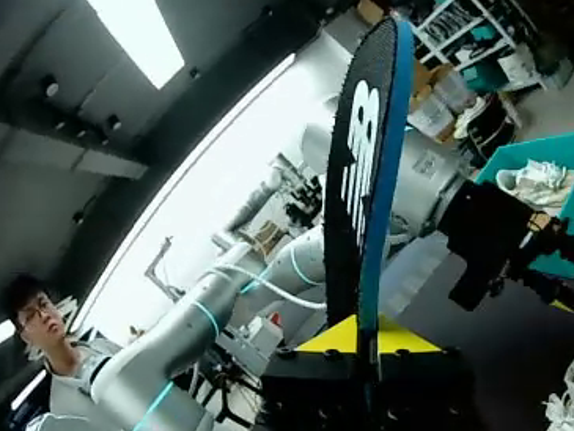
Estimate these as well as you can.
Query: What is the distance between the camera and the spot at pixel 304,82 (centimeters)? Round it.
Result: 475 cm
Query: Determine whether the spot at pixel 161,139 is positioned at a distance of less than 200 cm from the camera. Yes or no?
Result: no
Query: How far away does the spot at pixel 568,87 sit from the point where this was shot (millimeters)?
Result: 2093 mm
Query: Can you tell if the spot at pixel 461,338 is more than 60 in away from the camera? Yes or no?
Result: no
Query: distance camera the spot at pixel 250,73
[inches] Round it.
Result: 184 in
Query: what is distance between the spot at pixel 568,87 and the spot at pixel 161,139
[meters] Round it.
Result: 5.22 m
